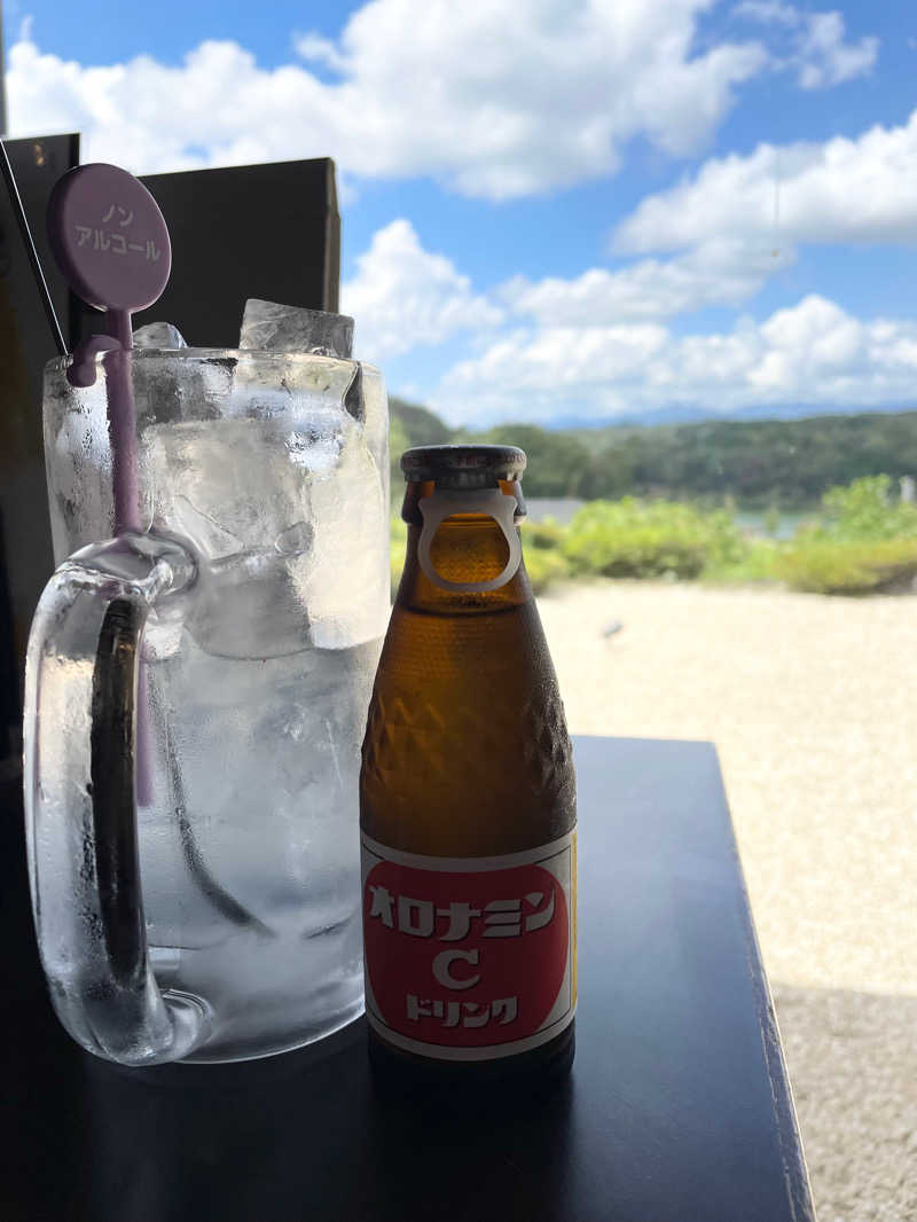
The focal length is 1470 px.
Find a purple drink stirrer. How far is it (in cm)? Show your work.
Position in the image: (116, 284)
Opposite edges: (96, 163), (146, 803)
Apparent span = sqrt((146 - 96)^2 + (803 - 163)^2) = 642 px
Actual span ≈ 14.2 cm
Depth = focal length * actual span / apparent span = 1470 * 14.2 / 642 = 32.5 cm
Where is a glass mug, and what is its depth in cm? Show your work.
Position in the image: (205, 700)
Opposite edges: (181, 1057), (230, 353)
Apparent span = sqrt((230 - 181)^2 + (1057 - 353)^2) = 706 px
Actual span ≈ 15.9 cm
Depth = focal length * actual span / apparent span = 1470 * 15.9 / 706 = 33.1 cm
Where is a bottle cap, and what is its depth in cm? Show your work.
Position in the image: (463, 465)
Opposite edges: (401, 465), (525, 464)
Apparent span = sqrt((525 - 401)^2 + (465 - 464)^2) = 124 px
Actual span ≈ 2.7 cm
Depth = focal length * actual span / apparent span = 1470 * 2.7 / 124 = 32.0 cm
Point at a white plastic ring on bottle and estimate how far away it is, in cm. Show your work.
Position in the image: (469, 504)
Opposite edges: (455, 492), (490, 589)
Apparent span = sqrt((490 - 455)^2 + (589 - 492)^2) = 103 px
Actual span ≈ 2.3 cm
Depth = focal length * actual span / apparent span = 1470 * 2.3 / 103 = 32.8 cm
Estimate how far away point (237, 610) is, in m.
0.329
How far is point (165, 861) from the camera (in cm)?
33.0
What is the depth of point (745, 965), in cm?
39.0
